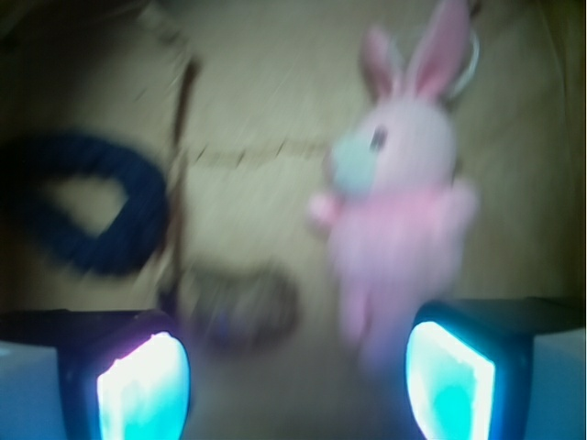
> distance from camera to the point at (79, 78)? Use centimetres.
12.5 cm
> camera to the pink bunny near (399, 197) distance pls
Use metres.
0.086 m
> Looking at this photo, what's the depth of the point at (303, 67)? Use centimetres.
11.7 cm
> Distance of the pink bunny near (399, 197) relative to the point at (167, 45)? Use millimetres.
108 mm
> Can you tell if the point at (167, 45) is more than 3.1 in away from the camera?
yes
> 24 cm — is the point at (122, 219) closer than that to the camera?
yes
